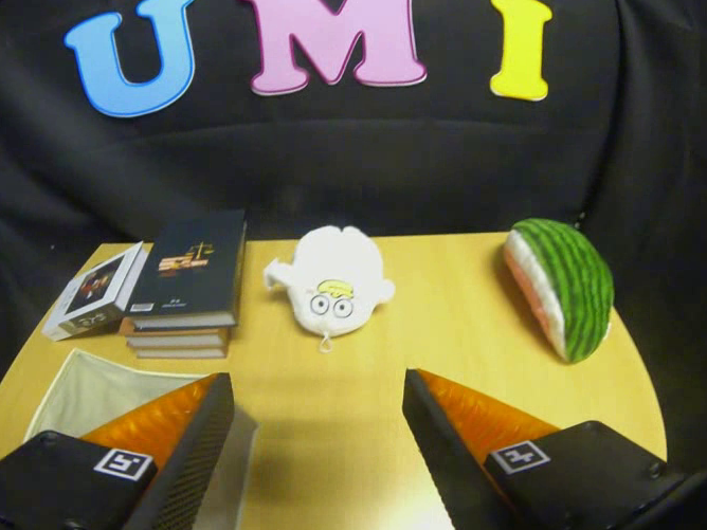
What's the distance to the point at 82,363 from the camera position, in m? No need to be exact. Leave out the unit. 0.31
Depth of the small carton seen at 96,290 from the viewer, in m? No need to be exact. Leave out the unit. 0.50
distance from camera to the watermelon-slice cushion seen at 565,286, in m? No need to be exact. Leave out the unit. 0.43
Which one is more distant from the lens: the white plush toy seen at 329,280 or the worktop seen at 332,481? white plush toy
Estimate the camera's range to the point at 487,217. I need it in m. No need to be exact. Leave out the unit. 0.85
